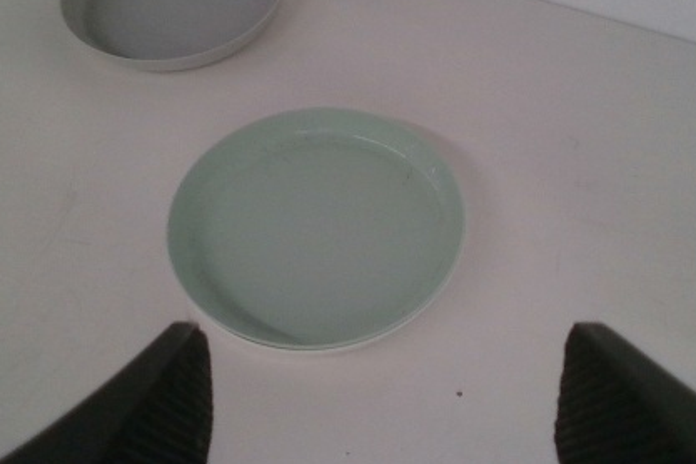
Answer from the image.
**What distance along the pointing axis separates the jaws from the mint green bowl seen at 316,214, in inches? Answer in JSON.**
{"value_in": 14.4}

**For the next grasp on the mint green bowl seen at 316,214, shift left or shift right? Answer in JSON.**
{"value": "left"}

